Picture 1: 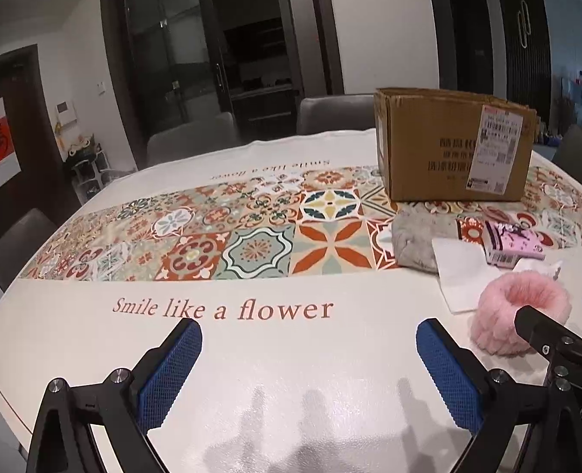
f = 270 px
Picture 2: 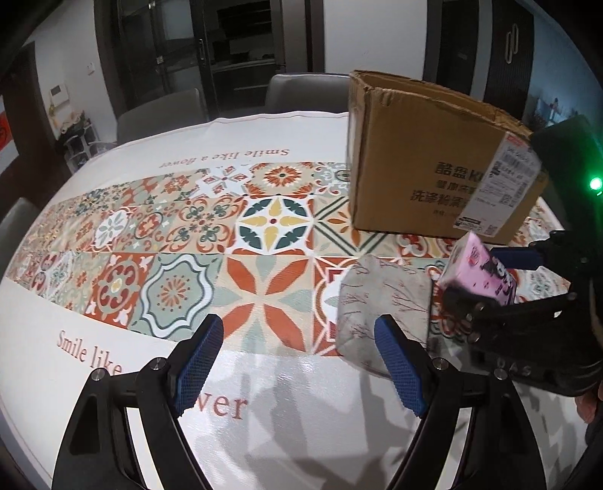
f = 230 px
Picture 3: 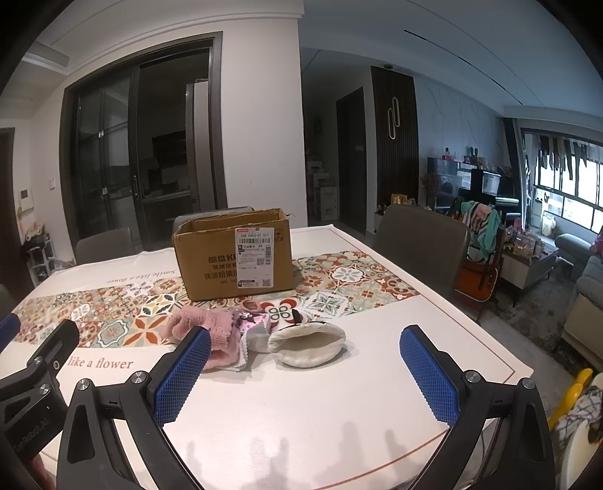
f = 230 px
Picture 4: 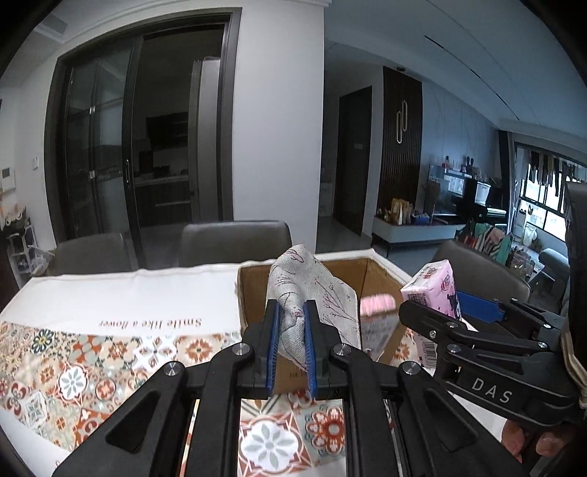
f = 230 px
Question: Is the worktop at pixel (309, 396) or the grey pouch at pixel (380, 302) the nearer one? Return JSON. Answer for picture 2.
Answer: {"answer": "worktop"}

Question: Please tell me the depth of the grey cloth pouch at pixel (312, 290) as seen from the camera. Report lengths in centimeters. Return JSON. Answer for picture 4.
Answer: {"answer_cm": 15.1}

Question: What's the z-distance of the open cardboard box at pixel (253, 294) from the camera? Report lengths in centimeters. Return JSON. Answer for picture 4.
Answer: {"answer_cm": 36.8}

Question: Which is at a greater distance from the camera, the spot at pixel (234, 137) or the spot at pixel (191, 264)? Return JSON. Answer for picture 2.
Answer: {"answer": "spot at pixel (234, 137)"}

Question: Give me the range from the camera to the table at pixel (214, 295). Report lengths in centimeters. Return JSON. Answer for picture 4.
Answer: {"answer_cm": 52.4}

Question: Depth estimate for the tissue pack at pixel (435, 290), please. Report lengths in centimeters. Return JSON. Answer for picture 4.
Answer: {"answer_cm": 12.5}

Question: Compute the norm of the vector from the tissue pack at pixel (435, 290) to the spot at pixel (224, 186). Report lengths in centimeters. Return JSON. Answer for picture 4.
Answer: {"answer_cm": 138.6}

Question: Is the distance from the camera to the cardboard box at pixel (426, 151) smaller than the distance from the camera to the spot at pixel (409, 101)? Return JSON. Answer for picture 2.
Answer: {"answer": false}

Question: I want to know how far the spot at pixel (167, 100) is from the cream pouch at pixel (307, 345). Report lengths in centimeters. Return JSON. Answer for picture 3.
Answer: {"answer_cm": 393.8}

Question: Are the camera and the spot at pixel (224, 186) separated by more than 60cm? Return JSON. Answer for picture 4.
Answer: {"answer": true}

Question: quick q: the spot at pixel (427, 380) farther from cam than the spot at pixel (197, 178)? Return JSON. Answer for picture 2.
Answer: {"answer": false}

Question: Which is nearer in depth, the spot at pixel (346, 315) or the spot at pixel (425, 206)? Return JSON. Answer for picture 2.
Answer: {"answer": "spot at pixel (346, 315)"}

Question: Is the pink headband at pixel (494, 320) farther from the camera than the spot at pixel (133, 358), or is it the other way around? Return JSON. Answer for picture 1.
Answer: {"answer": "spot at pixel (133, 358)"}

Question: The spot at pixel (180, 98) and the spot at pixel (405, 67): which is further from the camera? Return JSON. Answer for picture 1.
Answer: {"answer": "spot at pixel (180, 98)"}

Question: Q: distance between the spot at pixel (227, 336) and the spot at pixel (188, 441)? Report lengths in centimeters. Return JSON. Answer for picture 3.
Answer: {"answer_cm": 14.9}

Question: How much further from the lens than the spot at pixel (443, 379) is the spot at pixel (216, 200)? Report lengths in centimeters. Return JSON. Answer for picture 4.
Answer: {"answer_cm": 137.1}

